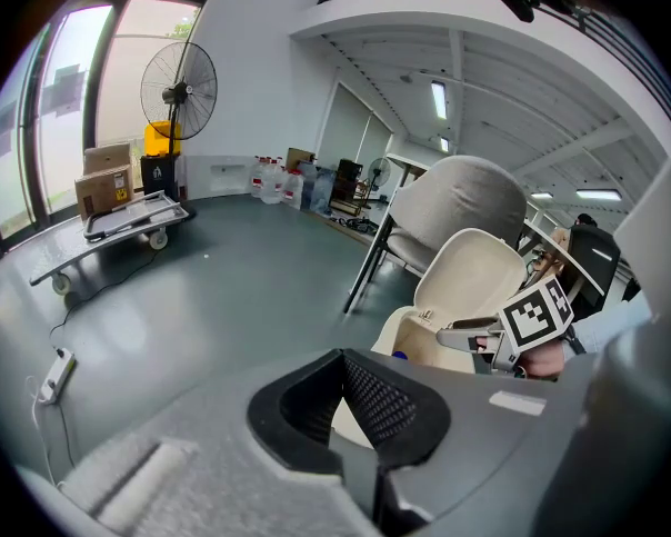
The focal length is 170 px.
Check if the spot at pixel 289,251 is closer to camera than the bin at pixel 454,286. no
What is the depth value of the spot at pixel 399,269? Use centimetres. 143.7
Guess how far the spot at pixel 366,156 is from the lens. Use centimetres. 431.0
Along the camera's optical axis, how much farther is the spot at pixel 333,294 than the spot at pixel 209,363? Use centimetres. 48.6
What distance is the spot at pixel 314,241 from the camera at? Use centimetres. 144.5
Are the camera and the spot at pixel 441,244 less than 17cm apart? no
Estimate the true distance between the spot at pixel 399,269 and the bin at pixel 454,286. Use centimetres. 115.8
